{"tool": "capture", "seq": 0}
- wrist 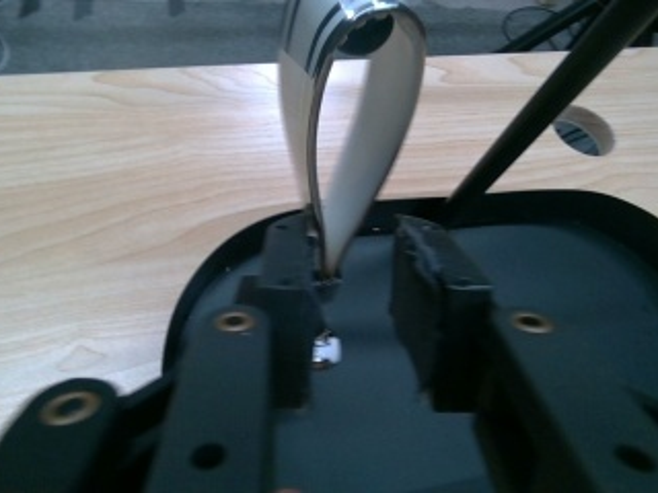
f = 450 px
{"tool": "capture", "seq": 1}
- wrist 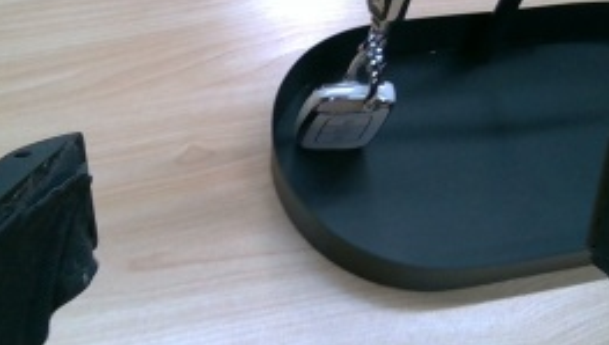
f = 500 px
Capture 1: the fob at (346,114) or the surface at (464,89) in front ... The fob at (346,114).
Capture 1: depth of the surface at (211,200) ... 26.2 centimetres.
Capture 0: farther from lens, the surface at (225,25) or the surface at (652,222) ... The surface at (225,25).
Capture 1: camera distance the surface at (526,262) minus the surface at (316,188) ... -4.4 centimetres.
